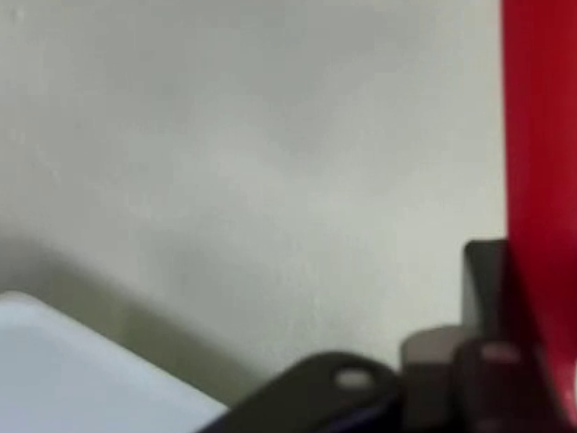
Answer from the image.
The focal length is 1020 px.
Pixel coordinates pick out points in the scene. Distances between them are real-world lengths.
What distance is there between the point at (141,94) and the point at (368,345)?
169 mm
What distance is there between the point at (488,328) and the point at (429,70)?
315 mm
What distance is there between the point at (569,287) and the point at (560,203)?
17 mm
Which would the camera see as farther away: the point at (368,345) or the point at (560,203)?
The point at (368,345)
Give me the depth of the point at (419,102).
449 mm
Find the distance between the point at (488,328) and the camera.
138 mm
